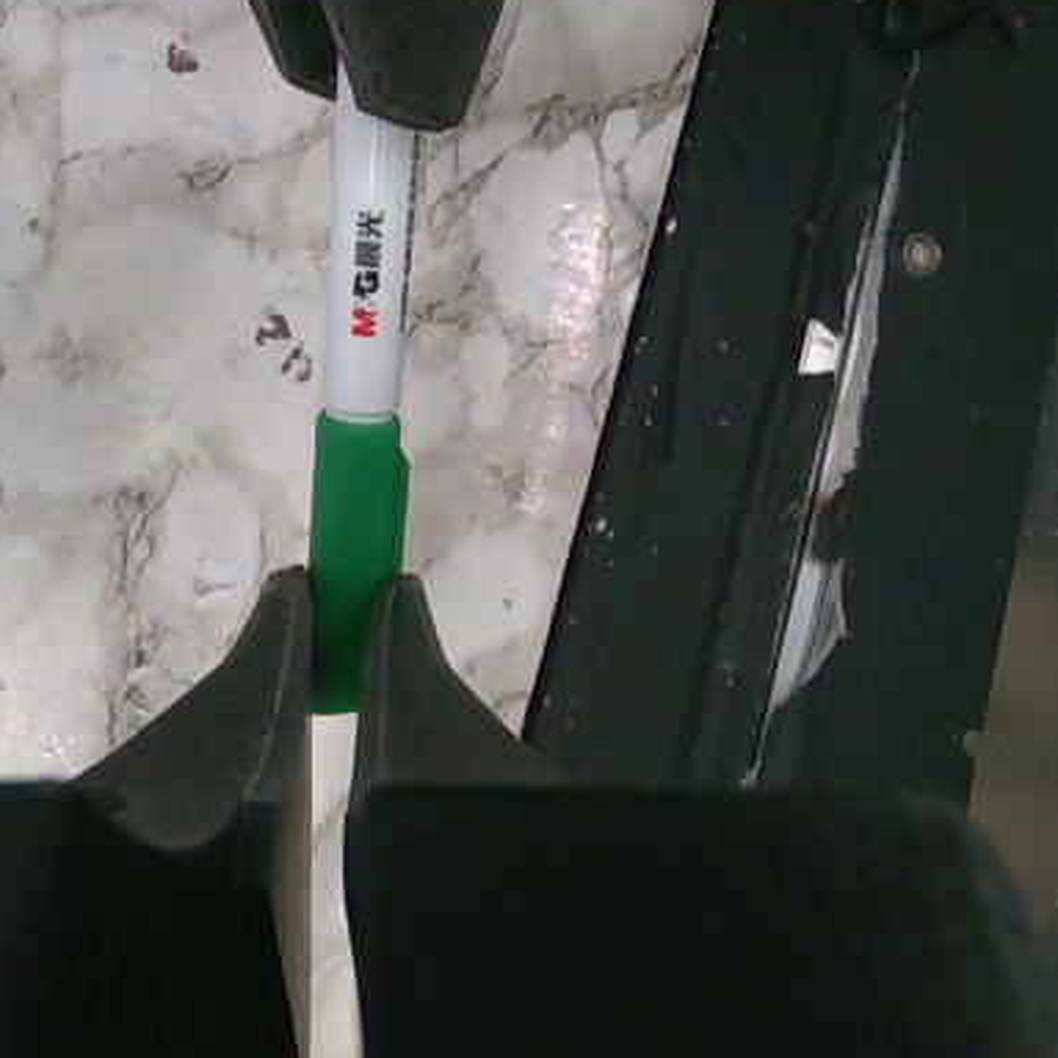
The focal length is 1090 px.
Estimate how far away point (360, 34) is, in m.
0.11
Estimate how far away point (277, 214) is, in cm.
29.2
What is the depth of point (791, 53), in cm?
31.9
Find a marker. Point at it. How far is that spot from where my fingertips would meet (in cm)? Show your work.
Where the fingertips would meet: pixel (352, 598), depth: about 14.9 cm
Marker: pixel (357, 459), depth: about 13.7 cm
Ahead = object depth - fingertip depth = 13.7 - 14.9 = -1.2 cm
Right of the fingertips: about 0.1 cm
Down from the fingertips: about -1.9 cm
Distance = sqrt(ahead^2 + right^2 + down^2) = sqrt((-1.2)^2 + 0.1^2 + (-1.9)^2) = 2.2 cm
